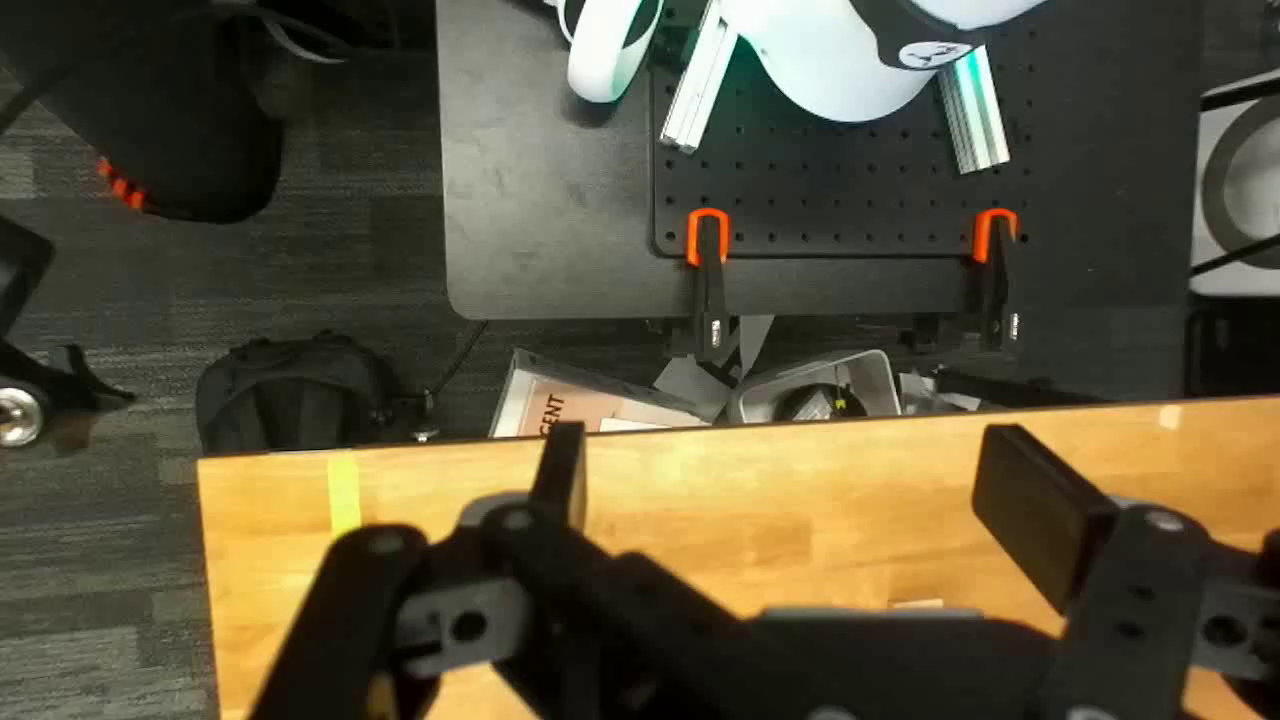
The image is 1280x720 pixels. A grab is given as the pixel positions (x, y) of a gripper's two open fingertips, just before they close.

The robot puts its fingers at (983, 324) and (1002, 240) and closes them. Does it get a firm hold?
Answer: No

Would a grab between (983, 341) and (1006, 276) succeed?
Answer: No

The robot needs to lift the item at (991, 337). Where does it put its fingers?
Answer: [[955, 308], [1027, 267]]

